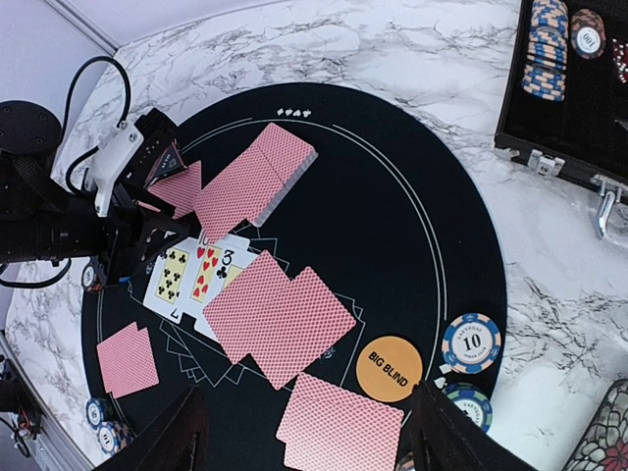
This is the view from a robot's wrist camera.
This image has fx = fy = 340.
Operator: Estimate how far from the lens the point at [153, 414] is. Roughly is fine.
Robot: Depth: 12in.
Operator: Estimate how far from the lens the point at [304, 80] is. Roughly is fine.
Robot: Depth: 14in.
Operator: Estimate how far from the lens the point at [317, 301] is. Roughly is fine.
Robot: Depth: 10in.
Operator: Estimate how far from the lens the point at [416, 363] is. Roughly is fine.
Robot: Depth: 9in.
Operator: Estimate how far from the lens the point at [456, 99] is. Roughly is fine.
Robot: Depth: 11in.
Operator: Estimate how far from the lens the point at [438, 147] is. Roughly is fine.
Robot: Depth: 10in.
